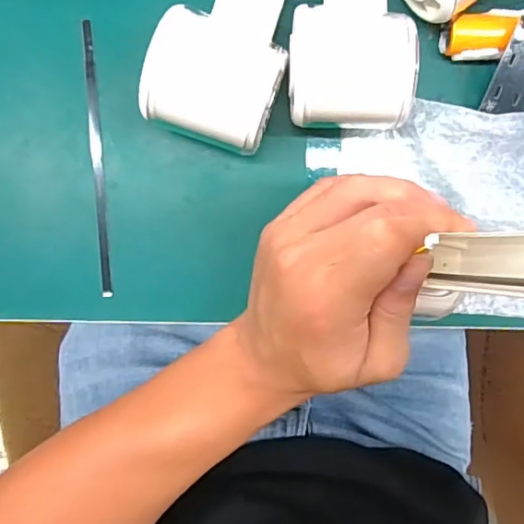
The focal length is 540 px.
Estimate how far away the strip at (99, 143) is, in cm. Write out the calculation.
Edge pixels: (86, 19), (106, 298)
True span ≈ 15.3 cm
Span in the image = √((106 − 86)² + (298 − 19)²) = 280 px
Distance from the camera = focal length × true span / span in the image = 540 × 15.3 / 280 = 29.5 cm
